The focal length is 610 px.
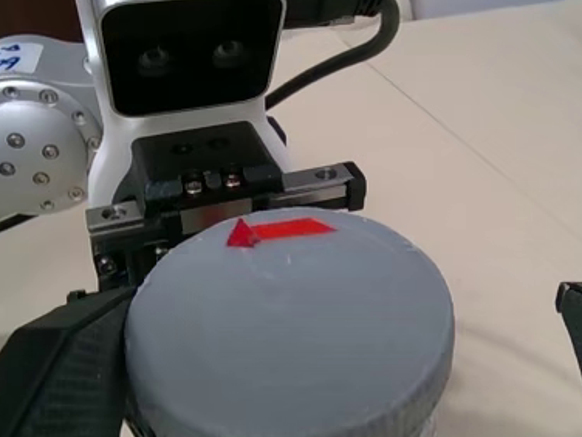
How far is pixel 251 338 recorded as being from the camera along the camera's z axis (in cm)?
8.7

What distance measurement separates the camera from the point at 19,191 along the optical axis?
22.9cm

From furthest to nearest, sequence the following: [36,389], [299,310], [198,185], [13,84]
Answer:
[13,84]
[198,185]
[299,310]
[36,389]

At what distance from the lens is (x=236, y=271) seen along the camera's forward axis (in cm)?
9.8

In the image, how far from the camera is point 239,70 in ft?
0.532

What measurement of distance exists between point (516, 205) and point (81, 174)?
0.306m

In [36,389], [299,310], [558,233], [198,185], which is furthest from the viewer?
[558,233]

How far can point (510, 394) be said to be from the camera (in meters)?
0.296

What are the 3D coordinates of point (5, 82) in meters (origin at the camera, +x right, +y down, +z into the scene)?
(-0.098, -0.046, 0.214)

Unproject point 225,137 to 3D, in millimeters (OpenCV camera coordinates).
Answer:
(-18, -23, 174)

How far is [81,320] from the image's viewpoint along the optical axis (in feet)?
0.260

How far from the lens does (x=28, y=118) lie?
216 millimetres

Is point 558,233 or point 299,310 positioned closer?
point 299,310

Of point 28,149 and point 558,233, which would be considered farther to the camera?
point 558,233

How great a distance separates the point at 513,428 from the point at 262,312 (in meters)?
0.235

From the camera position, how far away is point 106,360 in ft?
0.276

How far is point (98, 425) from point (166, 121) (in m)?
0.107

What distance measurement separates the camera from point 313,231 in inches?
4.15

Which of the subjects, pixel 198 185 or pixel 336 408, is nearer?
pixel 336 408

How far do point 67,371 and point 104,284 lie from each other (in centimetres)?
9.3

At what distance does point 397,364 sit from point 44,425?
0.145 ft

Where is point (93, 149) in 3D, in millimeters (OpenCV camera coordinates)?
(-73, -26, 230)

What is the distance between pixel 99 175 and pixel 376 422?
0.130 m
